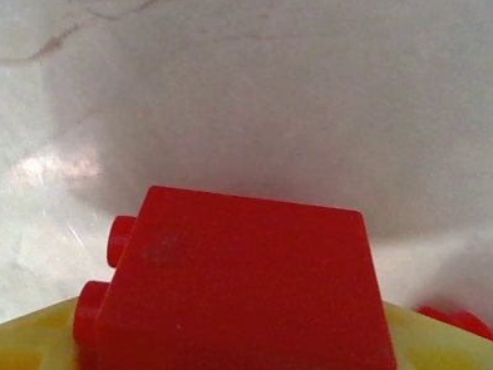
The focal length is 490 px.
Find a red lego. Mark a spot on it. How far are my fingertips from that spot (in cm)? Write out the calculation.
Where the fingertips would meet: pixel (217, 322), depth ≈ 9.3 cm
Red lego: pixel (236, 322), depth ≈ 6.8 cm
Forward = object depth - fingertip depth = 6.8 - 9.3 = -2.5 cm
Right of the fingertips ≈ 0.2 cm
Down from the fingertips ≈ -1.0 cm
Distance = √(forward² + right² + down²) = √((-2.5)² + 0.2² + (-1.0)²) = 2.7 cm
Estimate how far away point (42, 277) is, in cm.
11.7
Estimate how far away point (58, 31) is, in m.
0.089
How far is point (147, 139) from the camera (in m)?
0.097
